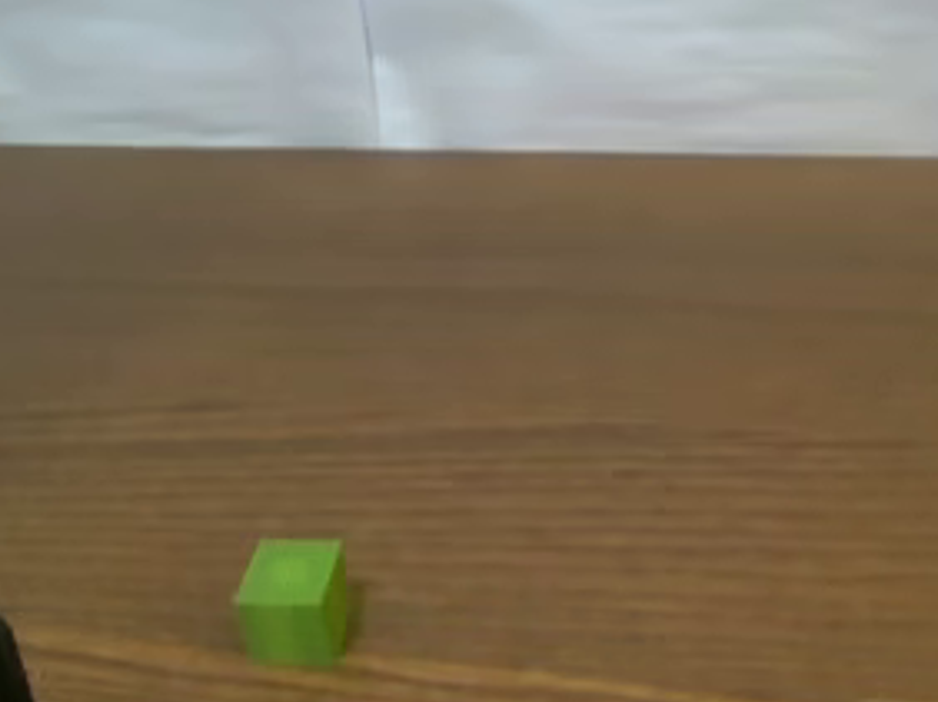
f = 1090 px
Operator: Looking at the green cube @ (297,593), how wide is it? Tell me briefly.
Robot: My estimate is 32 millimeters.
